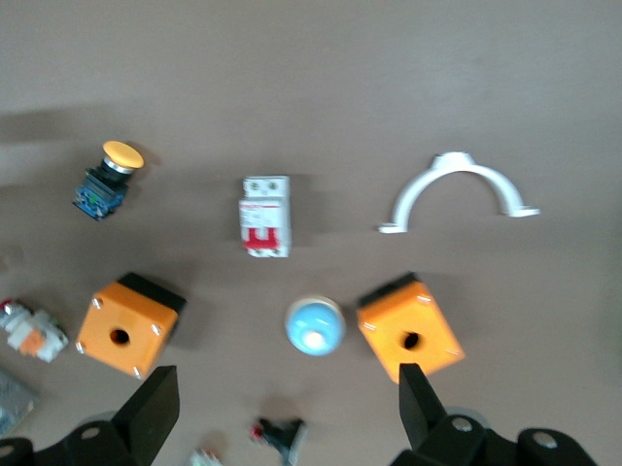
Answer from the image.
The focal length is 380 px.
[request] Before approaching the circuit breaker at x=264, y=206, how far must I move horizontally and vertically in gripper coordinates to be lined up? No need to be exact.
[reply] left by 0.03 meters, up by 0.06 meters
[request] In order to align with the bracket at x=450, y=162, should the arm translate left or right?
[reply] right
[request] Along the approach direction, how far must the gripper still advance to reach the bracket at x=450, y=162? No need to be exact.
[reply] 0.21 meters
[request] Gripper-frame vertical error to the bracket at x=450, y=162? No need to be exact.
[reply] up by 0.11 meters
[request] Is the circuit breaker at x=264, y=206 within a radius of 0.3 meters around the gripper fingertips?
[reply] yes
